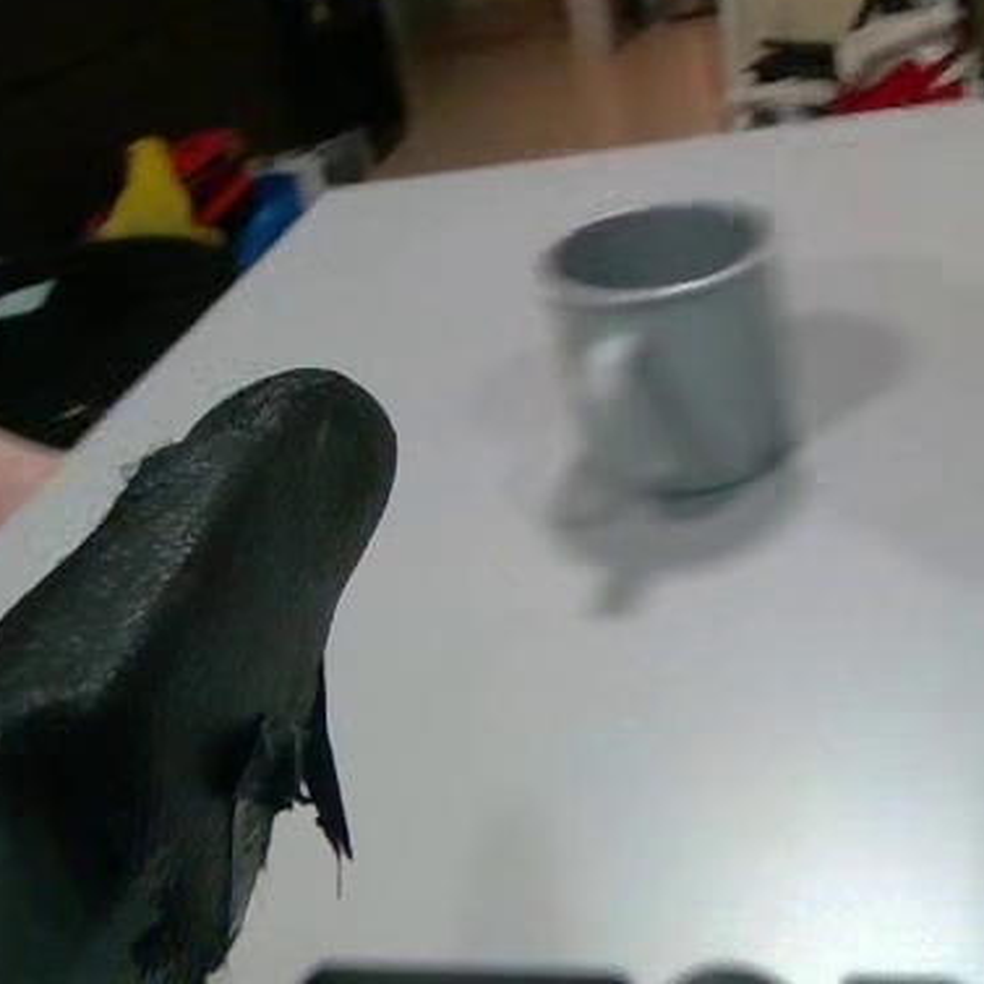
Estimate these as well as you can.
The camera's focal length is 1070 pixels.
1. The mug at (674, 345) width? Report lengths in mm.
About 71 millimetres, judging by the image.
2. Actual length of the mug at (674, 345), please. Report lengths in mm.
105 millimetres end to end.
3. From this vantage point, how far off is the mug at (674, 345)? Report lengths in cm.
Approximately 32.7 centimetres.
